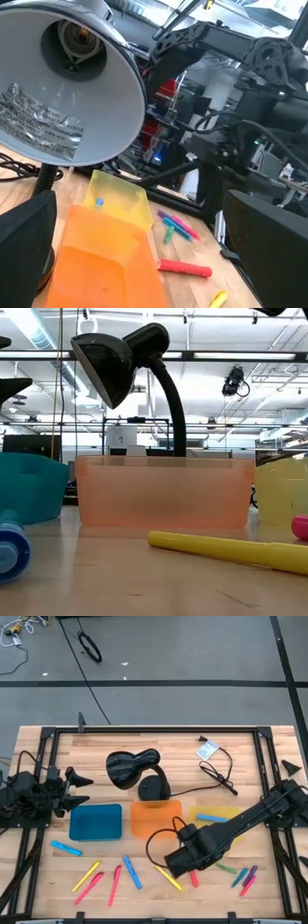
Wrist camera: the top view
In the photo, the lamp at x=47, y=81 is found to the left of the gripper.
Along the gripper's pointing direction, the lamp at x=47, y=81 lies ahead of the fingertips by 171 mm.
